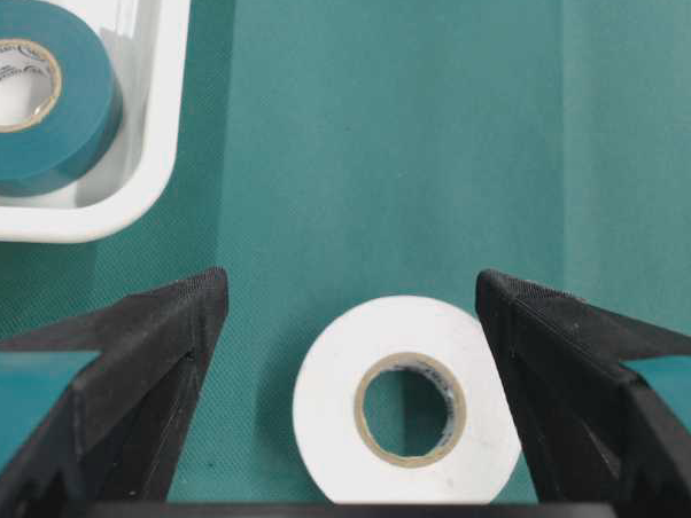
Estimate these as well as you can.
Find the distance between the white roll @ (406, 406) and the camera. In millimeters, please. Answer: 256
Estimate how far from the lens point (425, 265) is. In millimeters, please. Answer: 272
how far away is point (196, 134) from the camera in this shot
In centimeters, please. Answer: 27.9
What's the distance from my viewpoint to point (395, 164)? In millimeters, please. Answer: 283
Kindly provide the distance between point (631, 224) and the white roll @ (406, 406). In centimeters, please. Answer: 11.4
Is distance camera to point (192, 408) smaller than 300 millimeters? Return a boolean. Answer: True
